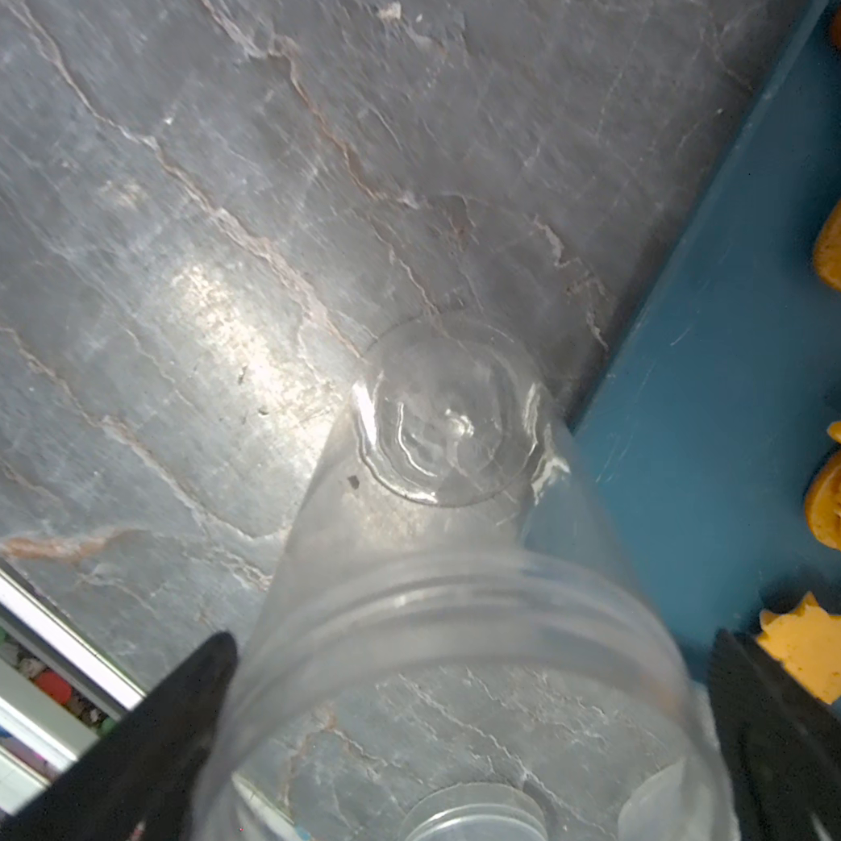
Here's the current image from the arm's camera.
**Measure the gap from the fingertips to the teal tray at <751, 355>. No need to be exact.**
approximately 5 in

